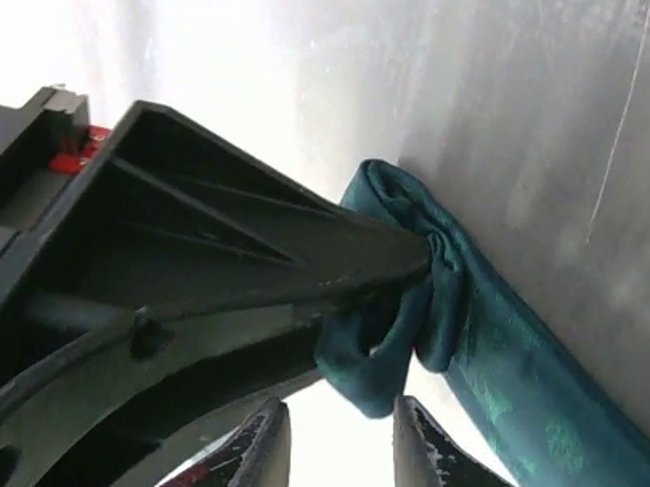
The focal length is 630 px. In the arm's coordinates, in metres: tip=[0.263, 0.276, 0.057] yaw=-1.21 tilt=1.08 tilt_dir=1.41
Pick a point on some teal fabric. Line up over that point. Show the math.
Teal fabric: pixel (570, 447)
Spot straight below the gripper: (372, 399)
Offset right in the image ≈ 0.036 m
Offset up in the image ≈ -0.004 m
Image right, in the arm's axes = (cos(yaw), sin(yaw)) = (cos(-1.21), sin(-1.21)) = (0.353, -0.936)
Image up, in the arm's axes = (-sin(yaw), cos(yaw)) = (0.936, 0.353)
Move = offset right × image right + offset up × image up = 0.036 × (0.353, -0.936) + (-0.004) × (0.936, 0.353) = (0.009, -0.035) m
Goal = tip + move = (0.263, 0.276) + (0.009, -0.035) = (0.272, 0.241) m
Distance to move = √(0.009² + (-0.035)²) = 0.036 m
Lined up to begin with (within 0.02 m)? 0.036 ≥ 0.02, so no
